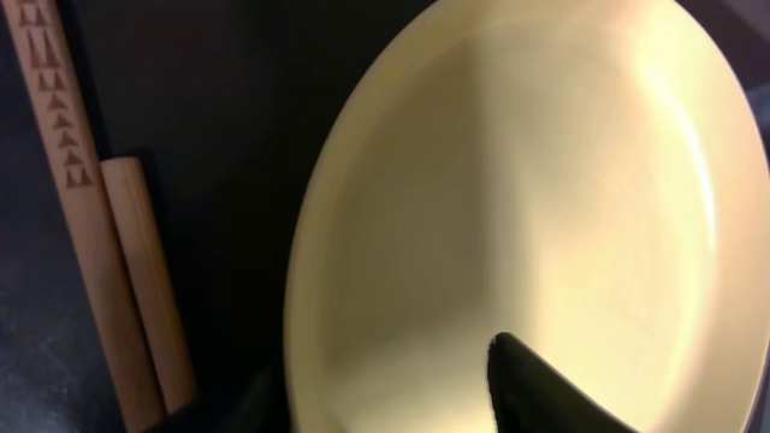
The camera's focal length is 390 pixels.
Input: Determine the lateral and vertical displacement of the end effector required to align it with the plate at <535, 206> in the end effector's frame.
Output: right: 47 millimetres, up: 21 millimetres
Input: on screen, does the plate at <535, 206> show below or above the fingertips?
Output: above
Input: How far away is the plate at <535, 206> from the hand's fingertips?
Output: around 66 millimetres
